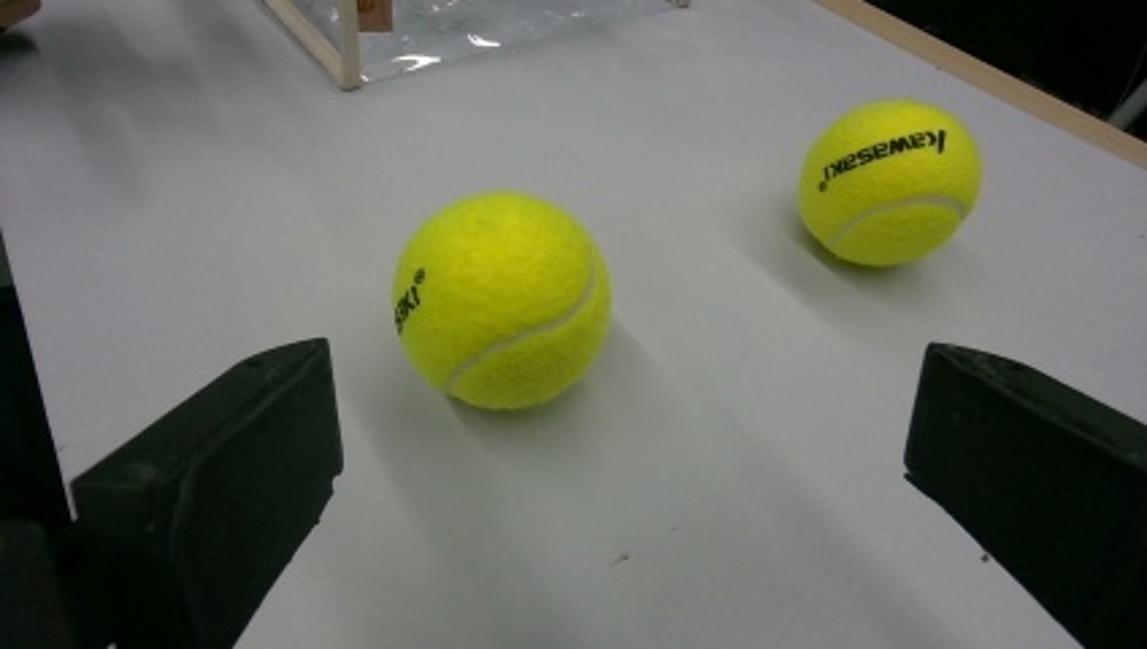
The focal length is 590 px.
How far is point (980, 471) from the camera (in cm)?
7.8
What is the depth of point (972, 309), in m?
0.248
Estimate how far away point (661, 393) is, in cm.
20.7
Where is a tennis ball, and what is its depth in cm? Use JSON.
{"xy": [499, 293], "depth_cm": 14.9}
